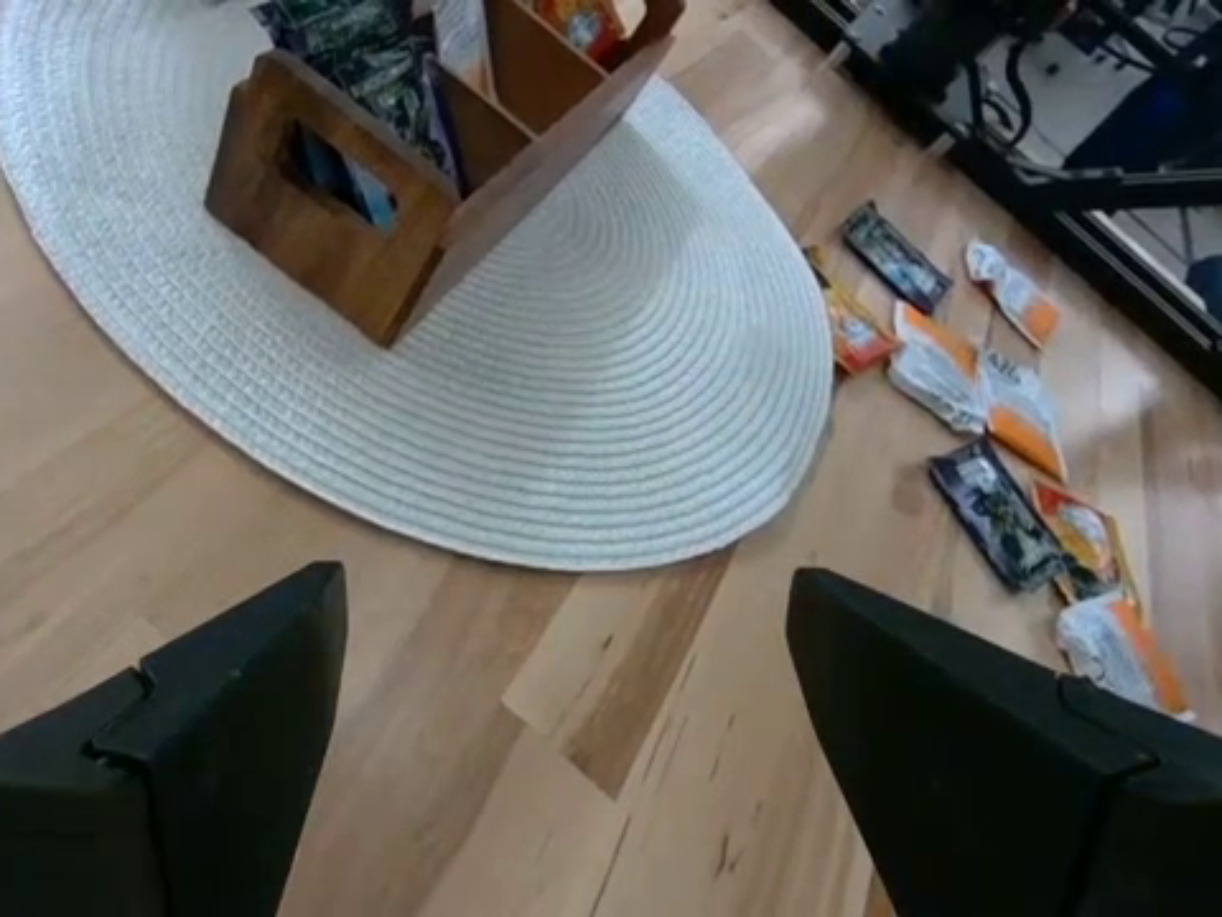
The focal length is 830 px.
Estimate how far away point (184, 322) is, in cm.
25.3
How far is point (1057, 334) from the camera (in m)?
0.575
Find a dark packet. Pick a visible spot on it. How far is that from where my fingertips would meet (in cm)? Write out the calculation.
Where the fingertips would meet: at (587, 611), depth: about 11.0 cm
Dark packet: at (999, 518), depth: about 40.2 cm
Forward = object depth - fingertip depth = 40.2 - 11.0 = 29.2 cm
Right of the fingertips: about 23.0 cm
Down from the fingertips: about 0.6 cm
Distance = sqrt(forward^2 + right^2 + down^2) = sqrt(29.2^2 + 23.0^2 + 0.6^2) = 37.2 cm
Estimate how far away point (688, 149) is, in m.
0.459
